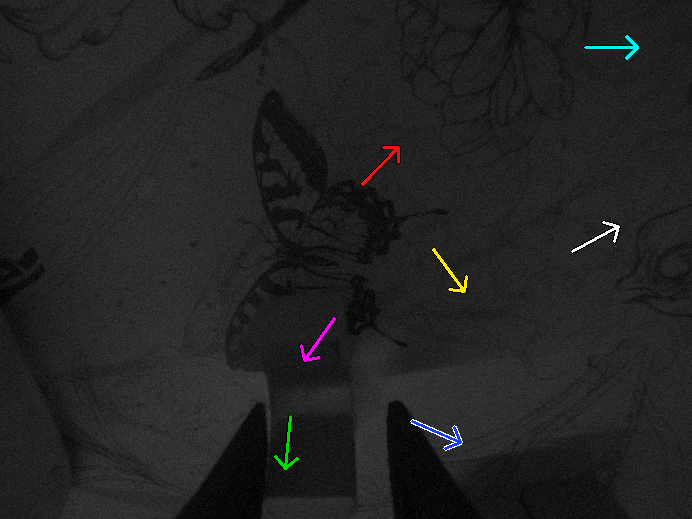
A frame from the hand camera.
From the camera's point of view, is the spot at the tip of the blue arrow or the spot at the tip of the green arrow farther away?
The spot at the tip of the blue arrow, by depth.
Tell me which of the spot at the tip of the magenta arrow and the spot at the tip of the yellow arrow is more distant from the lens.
The spot at the tip of the yellow arrow.
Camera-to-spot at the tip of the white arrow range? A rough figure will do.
Estimated at 10 cm.
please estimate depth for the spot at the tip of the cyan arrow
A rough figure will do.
About 8 cm.
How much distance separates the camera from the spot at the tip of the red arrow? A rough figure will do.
I'd say 9 cm.
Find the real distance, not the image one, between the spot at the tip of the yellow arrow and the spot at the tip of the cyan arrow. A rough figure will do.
8 cm or so.
